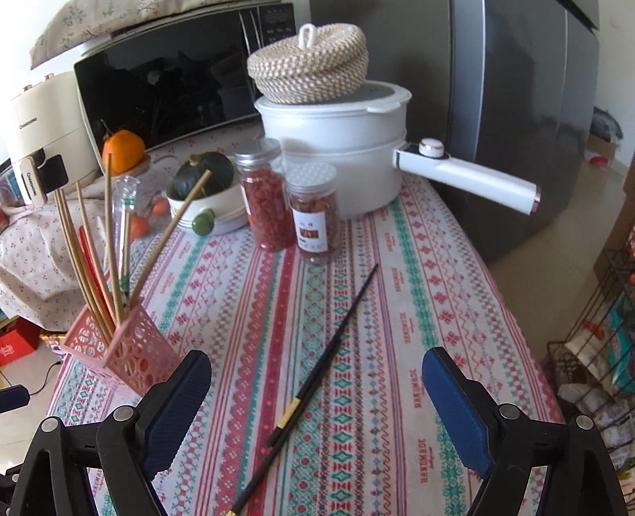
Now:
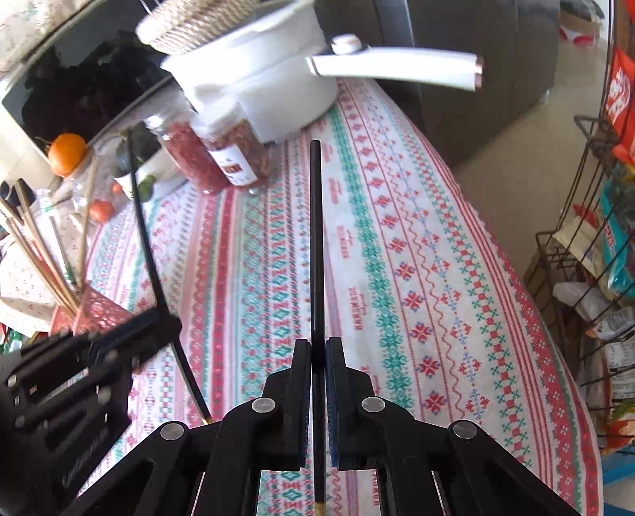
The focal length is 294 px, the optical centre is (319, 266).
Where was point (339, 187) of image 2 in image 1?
[402, 277]
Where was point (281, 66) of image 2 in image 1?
[374, 151]
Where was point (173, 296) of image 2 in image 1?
[217, 341]
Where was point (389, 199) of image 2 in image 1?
[446, 297]
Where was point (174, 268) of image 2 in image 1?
[220, 312]
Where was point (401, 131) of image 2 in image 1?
[456, 237]
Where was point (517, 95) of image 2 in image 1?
[537, 213]
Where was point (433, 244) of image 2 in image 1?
[481, 341]
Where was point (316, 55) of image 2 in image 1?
[402, 150]
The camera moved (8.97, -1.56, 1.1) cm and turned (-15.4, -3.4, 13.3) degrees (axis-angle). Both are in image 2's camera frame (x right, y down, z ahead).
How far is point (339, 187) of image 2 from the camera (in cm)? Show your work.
In image 1: (402, 277)
Lens distortion: small
With the camera's turn undone = (402, 277) rotated by (15.4, 3.4, -13.3) degrees = (415, 174)
Parallax in x = 415 - 339 = 76 px
Pixels from centre = 415 - 319 = 96 px
Depth = (focal length * move right - pixels from centre * move ahead) / parallax = (294 * 8.97 - 96 * 1.1) / 76 = (2637.18 - 105.6) / 76 = 2531.58 / 76 = 33.3 cm
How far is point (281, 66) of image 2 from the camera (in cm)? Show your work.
In image 1: (374, 151)
Lens distortion: too large to triangulate
Estimated depth: about 29.7 cm
